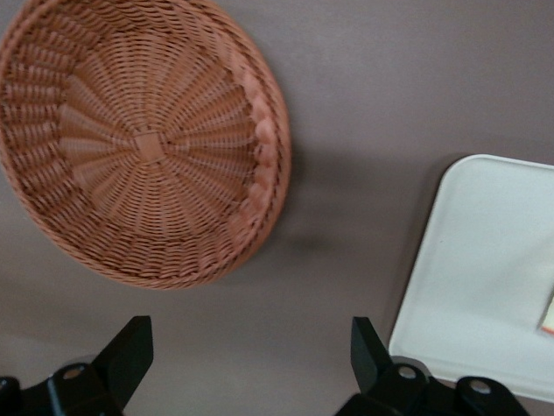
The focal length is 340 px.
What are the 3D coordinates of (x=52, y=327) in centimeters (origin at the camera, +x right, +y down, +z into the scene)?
(-31.3, 16.6, 47.1)

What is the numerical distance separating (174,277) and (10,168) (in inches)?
7.68

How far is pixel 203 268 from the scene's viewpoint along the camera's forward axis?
13.79 inches

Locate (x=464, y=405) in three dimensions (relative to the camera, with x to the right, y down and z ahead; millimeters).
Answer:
(51, 54, 91)

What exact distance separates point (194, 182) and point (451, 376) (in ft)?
1.254

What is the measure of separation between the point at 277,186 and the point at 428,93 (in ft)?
0.555

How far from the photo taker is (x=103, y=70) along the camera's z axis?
340 mm

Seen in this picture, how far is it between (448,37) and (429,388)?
0.311 meters

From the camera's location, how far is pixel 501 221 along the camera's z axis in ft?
1.128

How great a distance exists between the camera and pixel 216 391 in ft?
1.535

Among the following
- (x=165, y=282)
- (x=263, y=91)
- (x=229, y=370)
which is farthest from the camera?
(x=229, y=370)

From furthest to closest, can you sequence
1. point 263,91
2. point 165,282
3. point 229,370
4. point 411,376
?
point 229,370 → point 165,282 → point 263,91 → point 411,376

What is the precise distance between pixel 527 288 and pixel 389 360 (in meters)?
0.342

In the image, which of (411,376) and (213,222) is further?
(213,222)

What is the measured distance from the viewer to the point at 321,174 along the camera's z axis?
35.6 centimetres

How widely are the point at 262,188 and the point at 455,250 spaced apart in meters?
0.216

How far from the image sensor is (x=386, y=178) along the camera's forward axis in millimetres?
348

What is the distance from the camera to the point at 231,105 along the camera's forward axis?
331 mm

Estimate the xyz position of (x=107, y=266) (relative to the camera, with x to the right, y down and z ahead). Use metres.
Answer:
(-0.183, 0.063, 0.365)

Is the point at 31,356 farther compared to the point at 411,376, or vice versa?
the point at 31,356

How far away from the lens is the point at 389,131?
334 mm

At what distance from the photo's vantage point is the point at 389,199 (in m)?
0.355

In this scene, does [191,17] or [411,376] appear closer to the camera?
[411,376]
